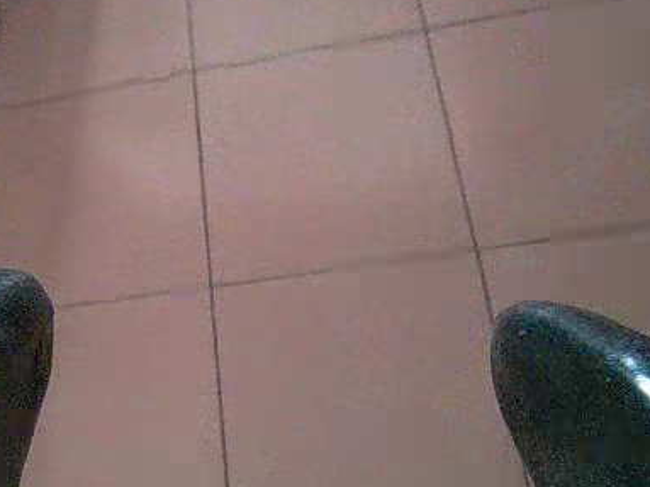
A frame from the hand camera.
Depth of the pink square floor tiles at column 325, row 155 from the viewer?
83 centimetres.
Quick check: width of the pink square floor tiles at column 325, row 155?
29 centimetres.
